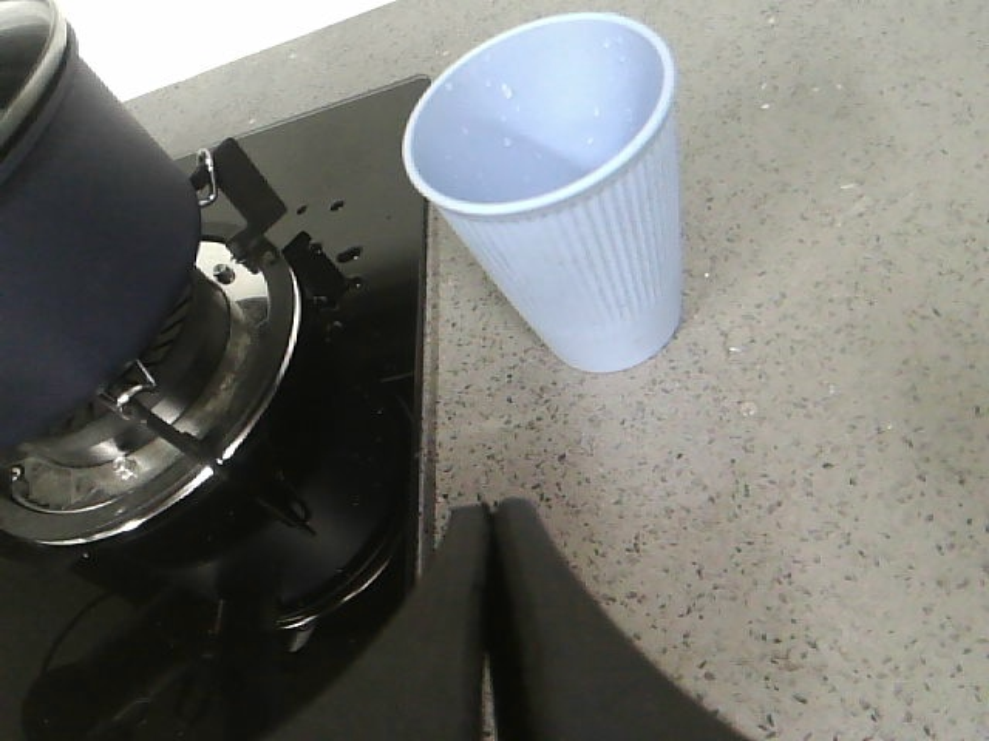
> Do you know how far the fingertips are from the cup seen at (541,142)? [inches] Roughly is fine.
About 8in from the cup seen at (541,142).
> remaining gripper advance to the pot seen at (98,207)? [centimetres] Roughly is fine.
Approx. 16cm.
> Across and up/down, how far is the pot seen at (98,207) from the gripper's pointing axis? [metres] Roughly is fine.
Move the gripper 0.13m to the left and 0.03m up.
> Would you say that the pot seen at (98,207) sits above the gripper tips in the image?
Yes.
